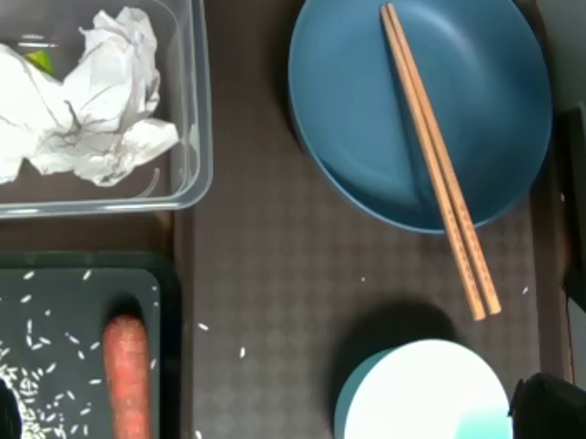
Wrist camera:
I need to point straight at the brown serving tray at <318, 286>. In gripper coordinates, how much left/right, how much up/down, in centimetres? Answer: Go 4.1 centimetres right and 14.4 centimetres down.
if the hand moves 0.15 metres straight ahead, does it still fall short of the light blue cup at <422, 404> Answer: Yes.
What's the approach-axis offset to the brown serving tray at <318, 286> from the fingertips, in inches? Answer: 10.0 inches ahead.
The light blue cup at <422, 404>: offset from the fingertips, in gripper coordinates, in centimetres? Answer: Move 11.7 centimetres right, 22.4 centimetres down and 22.0 centimetres forward.
